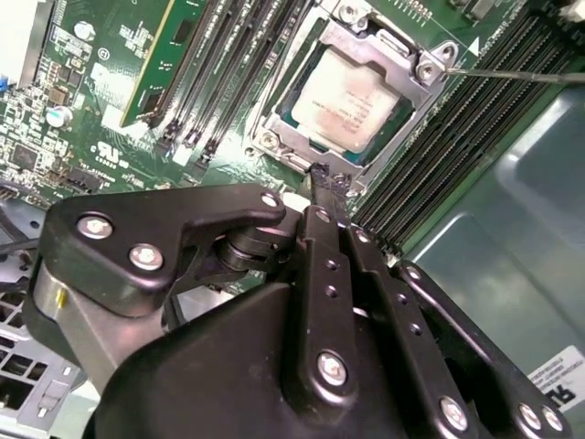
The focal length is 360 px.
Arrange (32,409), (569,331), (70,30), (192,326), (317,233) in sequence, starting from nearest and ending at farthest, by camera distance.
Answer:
(192,326) < (317,233) < (569,331) < (70,30) < (32,409)

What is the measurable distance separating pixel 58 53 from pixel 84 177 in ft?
0.210

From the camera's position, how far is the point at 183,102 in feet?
0.585

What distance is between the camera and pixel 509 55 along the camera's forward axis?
17.3 centimetres

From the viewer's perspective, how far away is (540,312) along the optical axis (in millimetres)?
144

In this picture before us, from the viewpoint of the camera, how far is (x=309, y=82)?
0.170 meters

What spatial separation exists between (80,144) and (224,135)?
0.254 feet

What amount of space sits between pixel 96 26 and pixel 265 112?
0.281 feet

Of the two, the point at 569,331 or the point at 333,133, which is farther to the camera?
the point at 333,133

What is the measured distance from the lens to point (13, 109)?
0.596ft

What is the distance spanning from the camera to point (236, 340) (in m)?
0.068

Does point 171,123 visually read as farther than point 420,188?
No

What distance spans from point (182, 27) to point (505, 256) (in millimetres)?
176

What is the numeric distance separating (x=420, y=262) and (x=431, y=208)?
34 millimetres

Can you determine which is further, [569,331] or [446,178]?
[446,178]

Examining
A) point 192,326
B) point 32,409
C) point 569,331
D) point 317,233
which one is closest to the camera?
point 192,326

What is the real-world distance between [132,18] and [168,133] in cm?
5.3

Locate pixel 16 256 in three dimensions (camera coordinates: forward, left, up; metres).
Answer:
(0.248, 0.189, -0.027)

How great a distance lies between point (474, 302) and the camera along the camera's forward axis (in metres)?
0.173

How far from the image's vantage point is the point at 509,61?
0.568ft

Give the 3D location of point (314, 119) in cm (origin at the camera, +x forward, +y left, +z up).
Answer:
(18.0, -1.2, 4.9)

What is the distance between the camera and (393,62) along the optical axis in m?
0.165

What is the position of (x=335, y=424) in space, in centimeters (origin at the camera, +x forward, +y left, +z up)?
(6.0, -0.8, -3.5)
